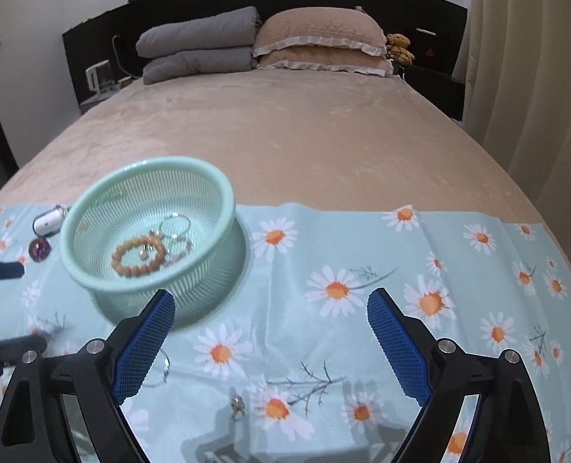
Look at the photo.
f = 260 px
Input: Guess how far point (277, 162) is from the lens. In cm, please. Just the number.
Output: 45
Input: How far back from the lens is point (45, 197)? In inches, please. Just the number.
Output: 16
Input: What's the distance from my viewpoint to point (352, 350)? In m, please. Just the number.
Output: 0.23
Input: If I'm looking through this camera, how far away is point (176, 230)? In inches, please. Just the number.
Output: 13
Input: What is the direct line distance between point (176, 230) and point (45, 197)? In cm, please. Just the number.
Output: 39
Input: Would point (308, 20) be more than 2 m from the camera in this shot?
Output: No
